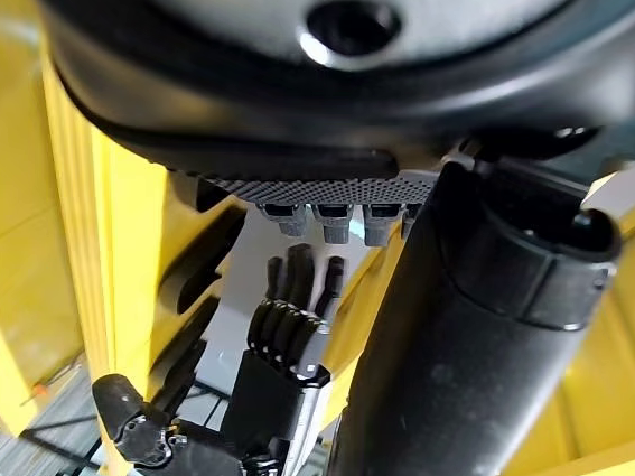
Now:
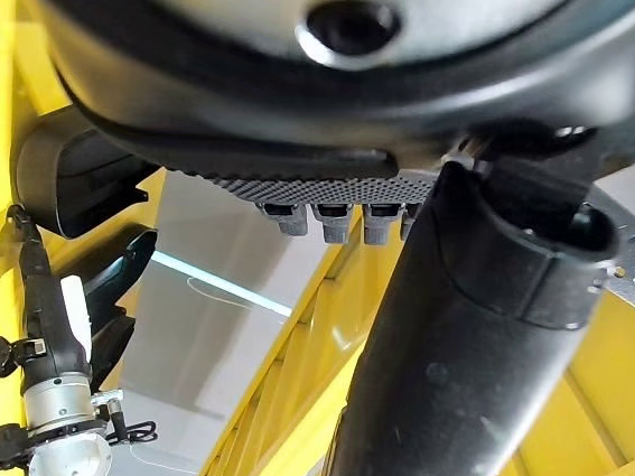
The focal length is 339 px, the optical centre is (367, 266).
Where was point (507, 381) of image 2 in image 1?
on the gripper
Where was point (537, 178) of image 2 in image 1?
on the gripper
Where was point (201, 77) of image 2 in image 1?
on the gripper
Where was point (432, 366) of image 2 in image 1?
on the gripper
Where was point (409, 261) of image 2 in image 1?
on the gripper
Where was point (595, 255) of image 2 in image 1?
on the gripper
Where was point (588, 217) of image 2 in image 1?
on the gripper
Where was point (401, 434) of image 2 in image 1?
on the gripper
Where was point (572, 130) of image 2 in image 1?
on the gripper
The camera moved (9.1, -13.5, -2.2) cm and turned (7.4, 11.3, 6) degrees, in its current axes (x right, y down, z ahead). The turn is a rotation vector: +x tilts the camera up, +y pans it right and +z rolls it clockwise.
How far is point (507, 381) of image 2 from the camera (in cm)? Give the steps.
Same point in image 1: it moves with the camera, so can't triangulate
Estimated depth ≈ 6.3 cm
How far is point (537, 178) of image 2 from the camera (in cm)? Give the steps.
Same point in image 1: it moves with the camera, so can't triangulate
Estimated depth ≈ 5.5 cm
